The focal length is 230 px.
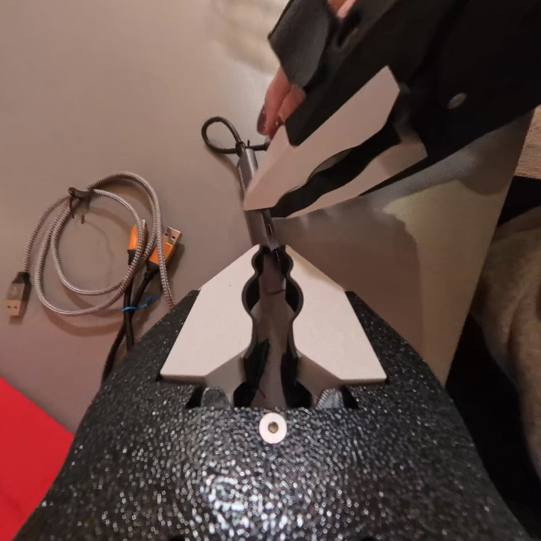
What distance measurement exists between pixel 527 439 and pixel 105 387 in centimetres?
30.8

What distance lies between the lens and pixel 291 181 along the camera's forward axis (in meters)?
0.12

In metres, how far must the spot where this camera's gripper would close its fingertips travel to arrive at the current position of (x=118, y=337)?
0.13

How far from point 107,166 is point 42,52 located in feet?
0.58

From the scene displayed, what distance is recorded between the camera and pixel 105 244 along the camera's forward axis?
18.9cm

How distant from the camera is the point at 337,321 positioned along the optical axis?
81 millimetres

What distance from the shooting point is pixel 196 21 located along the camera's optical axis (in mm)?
231

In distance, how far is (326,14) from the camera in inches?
3.00

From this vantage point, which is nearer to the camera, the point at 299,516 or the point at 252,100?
the point at 299,516

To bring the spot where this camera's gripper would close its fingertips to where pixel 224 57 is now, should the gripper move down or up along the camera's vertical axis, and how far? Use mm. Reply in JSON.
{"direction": "up", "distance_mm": 189}

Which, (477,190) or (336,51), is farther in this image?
(477,190)

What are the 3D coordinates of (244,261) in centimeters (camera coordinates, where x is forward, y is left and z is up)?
(11.4, 1.3, 0.4)

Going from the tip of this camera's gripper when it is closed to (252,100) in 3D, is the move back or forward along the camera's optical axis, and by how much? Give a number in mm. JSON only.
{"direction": "forward", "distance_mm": 52}

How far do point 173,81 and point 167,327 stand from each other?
252mm

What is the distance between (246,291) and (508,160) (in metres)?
0.22

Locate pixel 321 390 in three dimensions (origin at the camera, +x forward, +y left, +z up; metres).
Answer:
(0.069, -0.015, -0.036)

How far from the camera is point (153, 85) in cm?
22.0

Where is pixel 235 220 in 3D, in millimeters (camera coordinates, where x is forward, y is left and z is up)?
(181, 28, 40)

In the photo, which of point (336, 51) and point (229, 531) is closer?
point (229, 531)

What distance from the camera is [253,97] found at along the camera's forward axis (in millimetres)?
204

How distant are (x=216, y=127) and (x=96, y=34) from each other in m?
0.19

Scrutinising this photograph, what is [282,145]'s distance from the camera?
0.10 meters

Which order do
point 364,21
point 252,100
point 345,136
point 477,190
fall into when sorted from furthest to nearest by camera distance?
point 252,100
point 477,190
point 345,136
point 364,21

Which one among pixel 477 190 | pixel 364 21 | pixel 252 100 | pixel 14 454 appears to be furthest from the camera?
pixel 252 100

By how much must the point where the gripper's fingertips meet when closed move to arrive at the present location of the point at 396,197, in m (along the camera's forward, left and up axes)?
(0.019, -0.094, 0.040)

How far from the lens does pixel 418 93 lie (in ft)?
0.33

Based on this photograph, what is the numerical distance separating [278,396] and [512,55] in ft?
0.61
